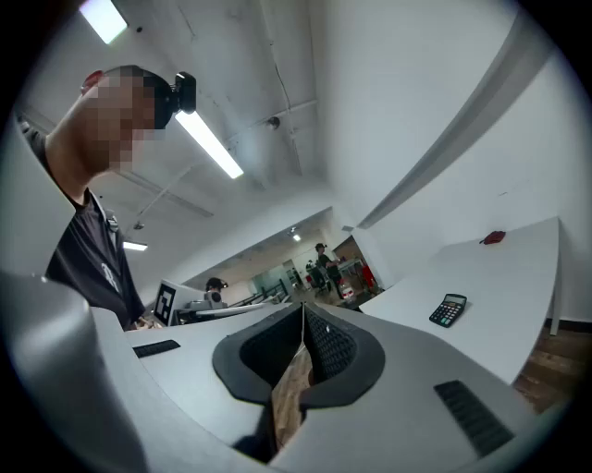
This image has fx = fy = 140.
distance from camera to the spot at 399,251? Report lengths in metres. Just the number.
1.558
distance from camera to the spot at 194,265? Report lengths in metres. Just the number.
2.481
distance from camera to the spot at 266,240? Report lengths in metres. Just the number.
2.607
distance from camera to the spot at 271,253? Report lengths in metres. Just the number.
4.395
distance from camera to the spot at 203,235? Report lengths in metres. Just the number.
2.596
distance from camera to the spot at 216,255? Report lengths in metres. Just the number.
2.510
